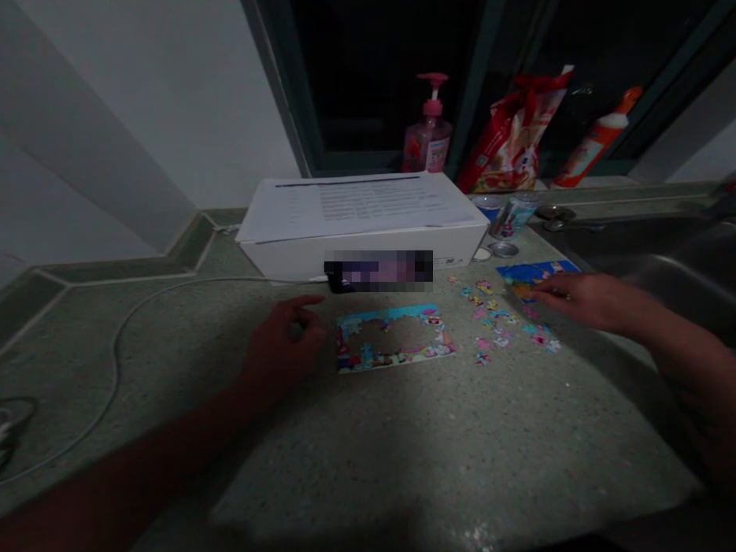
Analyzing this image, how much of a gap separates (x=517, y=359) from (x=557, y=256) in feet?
0.995

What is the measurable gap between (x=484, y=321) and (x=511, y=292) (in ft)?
0.303

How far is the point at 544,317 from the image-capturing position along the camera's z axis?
0.336 m

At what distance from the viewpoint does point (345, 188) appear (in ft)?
1.412

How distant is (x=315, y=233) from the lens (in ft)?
1.095

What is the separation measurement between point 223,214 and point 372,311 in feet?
1.450

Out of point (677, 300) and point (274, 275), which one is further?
point (677, 300)

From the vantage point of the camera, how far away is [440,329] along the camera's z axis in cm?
33.7

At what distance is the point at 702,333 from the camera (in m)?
0.178

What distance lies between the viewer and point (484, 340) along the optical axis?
0.318 meters

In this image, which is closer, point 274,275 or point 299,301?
point 299,301

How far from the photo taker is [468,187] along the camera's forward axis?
0.560m

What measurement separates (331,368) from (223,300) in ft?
0.747

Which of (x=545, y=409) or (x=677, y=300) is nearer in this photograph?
(x=545, y=409)

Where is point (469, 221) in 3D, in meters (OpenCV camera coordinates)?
(0.146, -0.103, 0.334)

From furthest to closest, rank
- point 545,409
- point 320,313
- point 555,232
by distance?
point 555,232, point 320,313, point 545,409

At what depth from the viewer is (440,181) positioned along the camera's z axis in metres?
0.440

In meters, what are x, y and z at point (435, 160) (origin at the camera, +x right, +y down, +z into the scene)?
(0.139, -0.311, 0.482)

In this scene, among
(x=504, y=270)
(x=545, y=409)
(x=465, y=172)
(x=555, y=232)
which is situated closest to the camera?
(x=545, y=409)

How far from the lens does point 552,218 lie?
0.481m

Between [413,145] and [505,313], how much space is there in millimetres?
436

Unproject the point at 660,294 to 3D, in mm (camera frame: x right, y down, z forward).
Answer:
(817, 70, 578)

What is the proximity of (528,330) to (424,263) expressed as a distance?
0.200 metres
